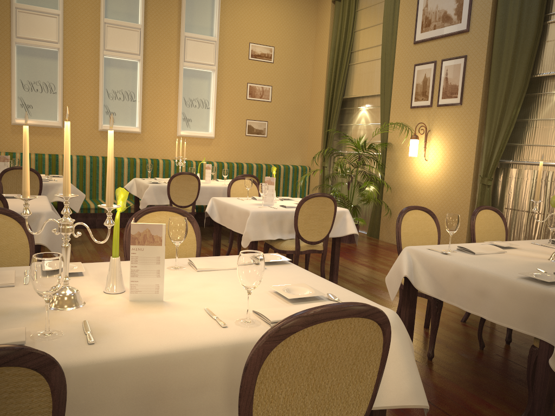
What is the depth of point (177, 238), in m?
2.077
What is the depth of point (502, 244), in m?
3.185
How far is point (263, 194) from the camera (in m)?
4.475
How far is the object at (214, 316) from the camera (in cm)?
155.3
